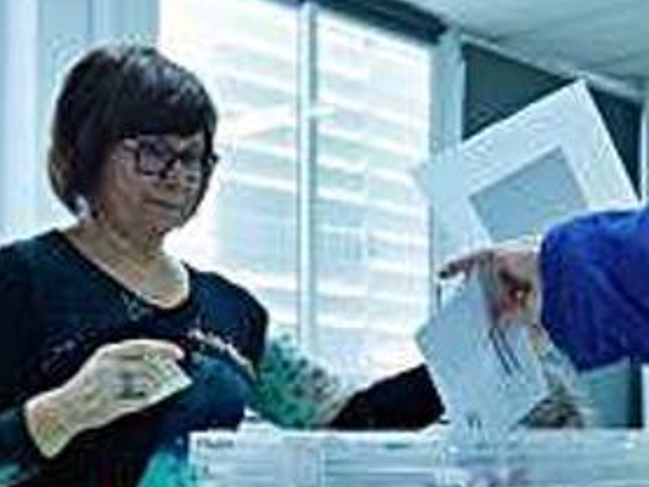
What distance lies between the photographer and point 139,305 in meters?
1.53

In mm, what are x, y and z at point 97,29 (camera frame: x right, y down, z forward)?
(-591, -556, 3590)

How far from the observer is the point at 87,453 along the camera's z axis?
143 cm

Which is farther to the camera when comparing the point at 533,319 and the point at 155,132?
the point at 155,132

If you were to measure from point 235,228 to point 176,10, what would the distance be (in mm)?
675

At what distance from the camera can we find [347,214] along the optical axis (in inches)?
181

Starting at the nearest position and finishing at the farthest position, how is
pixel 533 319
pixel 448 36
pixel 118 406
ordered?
pixel 533 319
pixel 118 406
pixel 448 36

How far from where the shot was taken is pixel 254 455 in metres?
1.13

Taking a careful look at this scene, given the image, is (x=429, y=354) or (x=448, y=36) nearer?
(x=429, y=354)

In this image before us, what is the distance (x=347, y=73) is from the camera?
4.64 metres

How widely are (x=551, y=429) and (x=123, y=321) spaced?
578 millimetres

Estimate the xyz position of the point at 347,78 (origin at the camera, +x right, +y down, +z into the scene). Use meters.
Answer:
(0.08, -0.56, 4.64)

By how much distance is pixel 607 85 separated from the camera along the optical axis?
18.3ft

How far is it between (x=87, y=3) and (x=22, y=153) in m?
0.44

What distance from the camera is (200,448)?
1.19 m

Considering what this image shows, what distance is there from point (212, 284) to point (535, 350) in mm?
709

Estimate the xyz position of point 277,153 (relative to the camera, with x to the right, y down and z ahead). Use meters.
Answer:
(-0.15, -0.29, 4.37)

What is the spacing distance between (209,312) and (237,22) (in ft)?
9.10

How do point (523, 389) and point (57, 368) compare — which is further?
point (57, 368)

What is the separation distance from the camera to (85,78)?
1.56 meters

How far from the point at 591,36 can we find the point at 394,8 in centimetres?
84

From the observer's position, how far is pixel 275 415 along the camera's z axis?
1672 mm

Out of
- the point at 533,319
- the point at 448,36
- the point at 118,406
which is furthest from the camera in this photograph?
the point at 448,36
